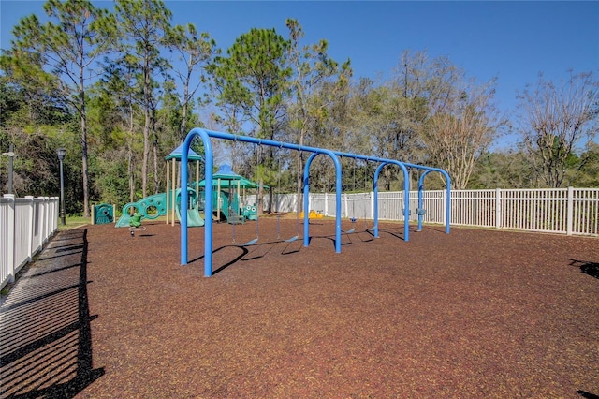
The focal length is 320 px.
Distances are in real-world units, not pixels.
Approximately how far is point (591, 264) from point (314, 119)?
20.1 m

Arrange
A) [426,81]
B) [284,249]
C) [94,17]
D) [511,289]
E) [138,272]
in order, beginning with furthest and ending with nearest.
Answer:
[426,81], [94,17], [284,249], [138,272], [511,289]

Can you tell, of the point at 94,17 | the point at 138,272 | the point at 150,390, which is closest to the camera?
the point at 150,390

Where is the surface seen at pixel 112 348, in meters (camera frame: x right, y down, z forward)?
(-1.51, 1.21, 2.55)

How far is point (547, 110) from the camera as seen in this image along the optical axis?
15422mm

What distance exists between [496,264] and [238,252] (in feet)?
17.4

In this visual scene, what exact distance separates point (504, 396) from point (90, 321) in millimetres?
3514

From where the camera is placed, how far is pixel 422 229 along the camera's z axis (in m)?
12.4

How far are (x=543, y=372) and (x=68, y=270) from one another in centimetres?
637

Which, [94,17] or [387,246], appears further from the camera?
[94,17]

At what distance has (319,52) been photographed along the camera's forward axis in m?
21.5

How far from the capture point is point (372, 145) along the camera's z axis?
955 inches

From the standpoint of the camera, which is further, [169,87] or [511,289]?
[169,87]

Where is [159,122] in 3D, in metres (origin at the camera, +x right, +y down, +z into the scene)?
(-13.05, -7.20, 29.39)

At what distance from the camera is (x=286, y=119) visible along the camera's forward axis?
22.9 m

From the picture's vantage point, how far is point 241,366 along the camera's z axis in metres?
2.31

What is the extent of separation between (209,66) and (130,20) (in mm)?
5236

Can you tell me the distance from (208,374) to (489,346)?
2.26m

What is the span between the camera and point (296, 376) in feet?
7.13

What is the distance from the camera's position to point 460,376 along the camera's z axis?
85.5 inches

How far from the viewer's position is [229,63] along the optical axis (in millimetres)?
20969

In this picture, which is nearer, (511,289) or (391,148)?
(511,289)

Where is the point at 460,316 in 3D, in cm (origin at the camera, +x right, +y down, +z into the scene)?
(167, 121, 329)
